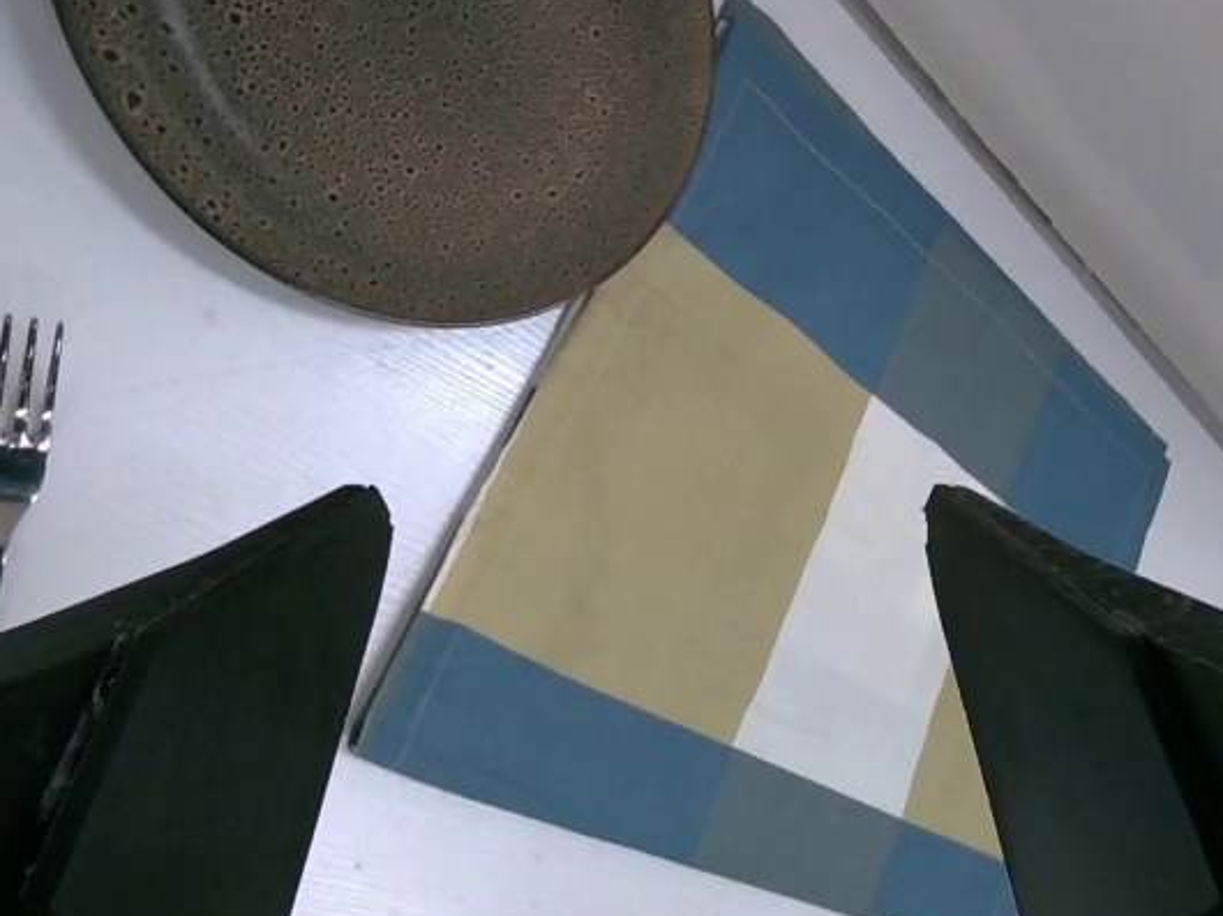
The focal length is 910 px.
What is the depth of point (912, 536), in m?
0.51
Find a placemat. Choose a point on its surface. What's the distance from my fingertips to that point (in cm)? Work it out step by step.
Where the fingertips would meet: pixel (654, 503), depth ≈ 14.9 cm
Placemat: pixel (674, 656), depth ≈ 42.0 cm
Ahead = object depth - fingertip depth = 42.0 - 14.9 = 27.1 cm
Right of the fingertips ≈ -0.1 cm
Down from the fingertips ≈ 10.1 cm
Distance = √(ahead² + right² + down²) = √(27.1² + (-0.1)² + 10.1²) = 28.9 cm
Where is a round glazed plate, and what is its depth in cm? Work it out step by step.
Position in the image: (409, 63)
Edge pixels: (88, 80), (711, 80)
Size in pixels = 711 - 88 = 623 px
True size ≈ 23.0 cm
Distance from the camera = focal length · true size / size in pixels = 910 · 23.0 / 623 = 33.6 cm
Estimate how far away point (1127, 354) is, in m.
0.63
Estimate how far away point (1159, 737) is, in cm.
7.6
